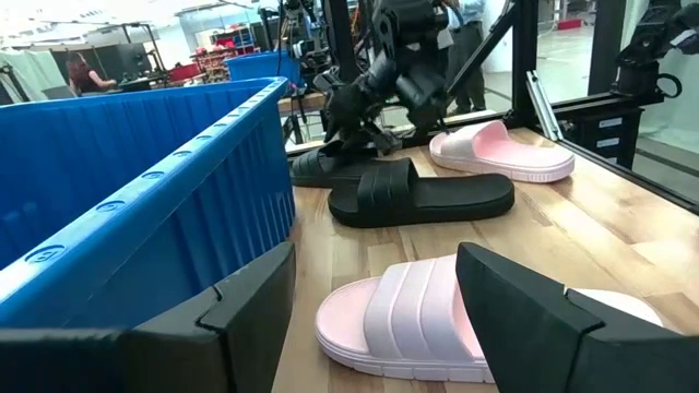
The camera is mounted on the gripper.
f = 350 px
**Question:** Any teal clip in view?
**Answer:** no

**Question:** Point to a slide.
**Answer:** (327, 165)

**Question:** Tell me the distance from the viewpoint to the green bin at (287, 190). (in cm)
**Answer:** not in frame

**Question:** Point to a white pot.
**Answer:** no white pot in view

